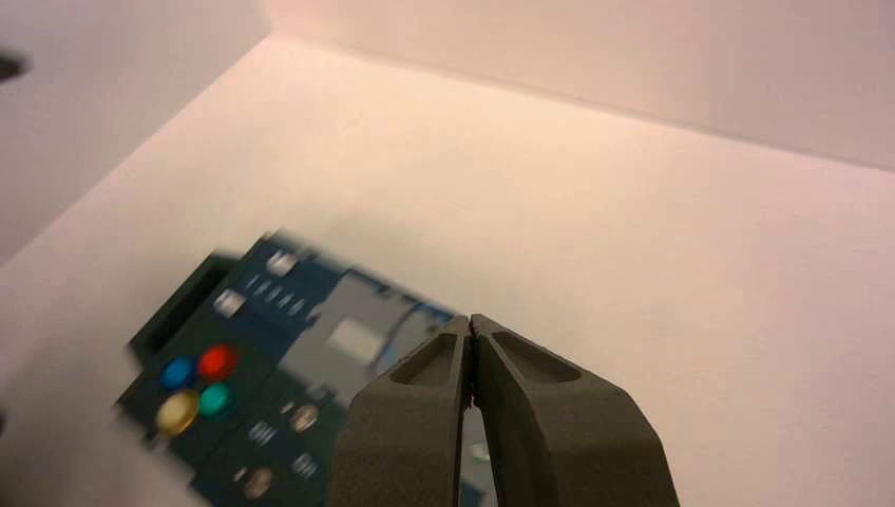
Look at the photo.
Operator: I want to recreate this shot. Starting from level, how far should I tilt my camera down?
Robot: 56°
